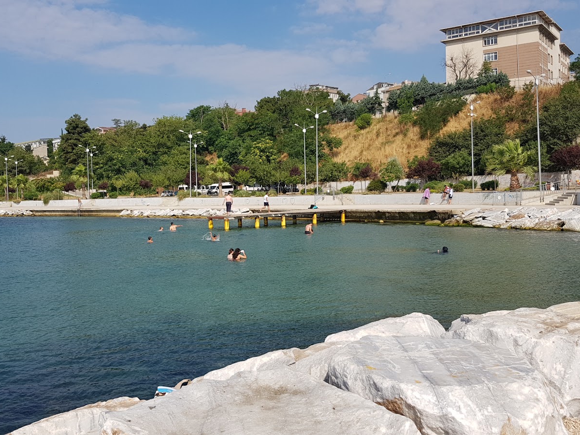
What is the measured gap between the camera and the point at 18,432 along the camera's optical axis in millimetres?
5812

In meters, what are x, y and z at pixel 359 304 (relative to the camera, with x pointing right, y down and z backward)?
(1.83, 2.31, -13.55)

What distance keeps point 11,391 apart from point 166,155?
72887 mm

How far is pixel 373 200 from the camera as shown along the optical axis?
45083 mm

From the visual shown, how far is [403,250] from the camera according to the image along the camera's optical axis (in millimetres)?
23404

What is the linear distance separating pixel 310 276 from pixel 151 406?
12968 millimetres

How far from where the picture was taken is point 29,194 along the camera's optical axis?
7560 centimetres

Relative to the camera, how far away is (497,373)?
509 cm

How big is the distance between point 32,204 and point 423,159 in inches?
2071

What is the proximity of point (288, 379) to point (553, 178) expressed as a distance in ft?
165

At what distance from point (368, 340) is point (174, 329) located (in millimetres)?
6203

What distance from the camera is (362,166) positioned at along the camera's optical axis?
62.8 meters

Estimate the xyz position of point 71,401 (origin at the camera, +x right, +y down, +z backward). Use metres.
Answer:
(-3.38, 2.85, -7.77)

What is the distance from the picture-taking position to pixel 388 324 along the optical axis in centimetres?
805

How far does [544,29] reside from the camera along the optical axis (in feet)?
220

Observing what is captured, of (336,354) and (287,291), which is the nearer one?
(336,354)

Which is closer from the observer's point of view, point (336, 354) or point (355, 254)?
point (336, 354)

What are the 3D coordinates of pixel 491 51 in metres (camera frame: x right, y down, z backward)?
(27.22, -22.36, -69.76)

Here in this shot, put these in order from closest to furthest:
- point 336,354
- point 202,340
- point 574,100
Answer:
point 336,354 → point 202,340 → point 574,100

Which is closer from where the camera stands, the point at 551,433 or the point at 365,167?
the point at 551,433

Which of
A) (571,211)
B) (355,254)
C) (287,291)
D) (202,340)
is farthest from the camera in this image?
(571,211)

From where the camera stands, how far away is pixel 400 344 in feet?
20.1

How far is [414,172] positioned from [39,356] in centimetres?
4806
